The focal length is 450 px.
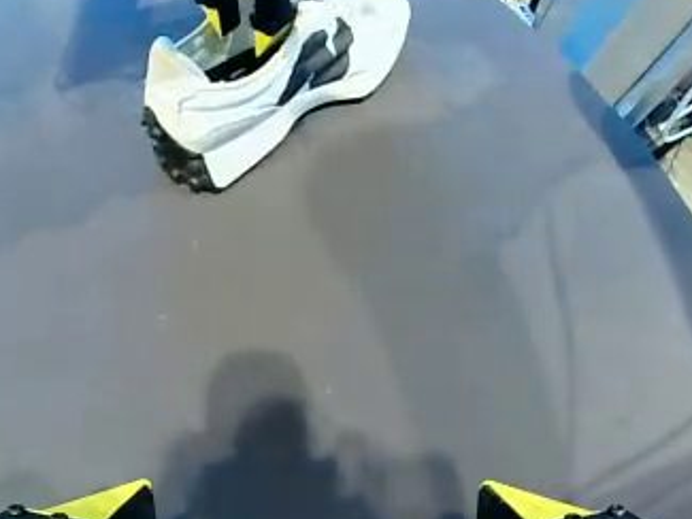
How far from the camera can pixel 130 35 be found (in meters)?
0.404

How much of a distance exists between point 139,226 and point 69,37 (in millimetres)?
288

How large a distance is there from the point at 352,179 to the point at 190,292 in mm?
157

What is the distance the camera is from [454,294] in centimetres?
34.2

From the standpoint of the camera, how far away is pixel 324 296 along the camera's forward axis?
0.327m

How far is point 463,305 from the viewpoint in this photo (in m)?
0.340

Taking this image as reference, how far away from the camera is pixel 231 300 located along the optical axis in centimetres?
31.6

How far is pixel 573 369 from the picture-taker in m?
0.335

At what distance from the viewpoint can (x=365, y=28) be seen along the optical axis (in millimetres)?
364

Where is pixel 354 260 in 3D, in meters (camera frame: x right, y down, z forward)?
(0.006, 0.001, 0.340)

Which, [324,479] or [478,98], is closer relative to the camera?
[324,479]

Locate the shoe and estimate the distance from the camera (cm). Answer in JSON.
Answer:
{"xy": [284, 62], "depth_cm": 29.5}

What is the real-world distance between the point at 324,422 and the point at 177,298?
0.453 ft

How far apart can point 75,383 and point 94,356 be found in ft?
0.085

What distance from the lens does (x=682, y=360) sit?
357 mm

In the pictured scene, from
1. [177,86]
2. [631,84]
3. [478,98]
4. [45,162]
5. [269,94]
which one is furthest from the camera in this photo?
[631,84]

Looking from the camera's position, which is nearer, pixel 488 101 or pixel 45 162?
pixel 45 162

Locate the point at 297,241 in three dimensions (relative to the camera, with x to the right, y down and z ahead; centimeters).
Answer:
(-3.7, -1.4, 34.0)
